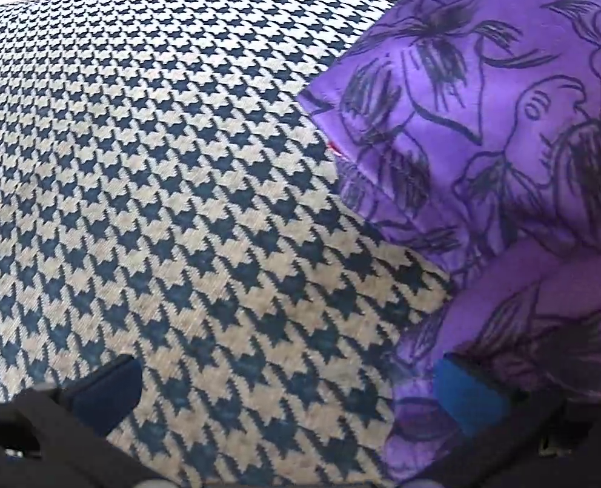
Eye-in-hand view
The distance from the camera to the spot at pixel x=12, y=386 is 19.7 centimetres.
The spot at pixel x=166, y=330 is at a depth of 21.1 centimetres.
Looking through the camera, the spot at pixel x=87, y=338 is about 21.1 centimetres away.
Of the spot at pixel x=8, y=273 and the spot at pixel x=561, y=42, nearest the camera position is the spot at pixel x=561, y=42.
From where the picture was taken, the spot at pixel x=421, y=281 is about 21.5 centimetres away.
The spot at pixel x=87, y=338 and the spot at pixel x=223, y=356 sit about 7.5 centimetres from each other.
